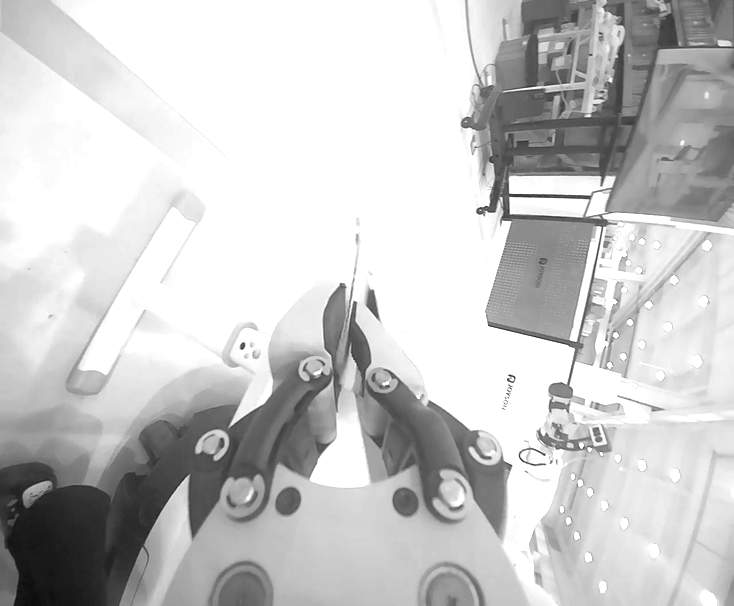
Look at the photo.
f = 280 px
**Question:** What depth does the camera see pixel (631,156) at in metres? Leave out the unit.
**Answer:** 1.75

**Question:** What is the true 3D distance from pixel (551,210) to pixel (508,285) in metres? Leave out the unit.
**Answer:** 1.09

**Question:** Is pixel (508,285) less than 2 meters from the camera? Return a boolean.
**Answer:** False

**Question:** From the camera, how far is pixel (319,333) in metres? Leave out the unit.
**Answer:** 0.10

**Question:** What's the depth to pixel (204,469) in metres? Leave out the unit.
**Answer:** 0.07

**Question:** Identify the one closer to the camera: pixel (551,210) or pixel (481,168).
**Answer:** pixel (481,168)

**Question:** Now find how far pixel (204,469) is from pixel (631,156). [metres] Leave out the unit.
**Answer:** 2.85

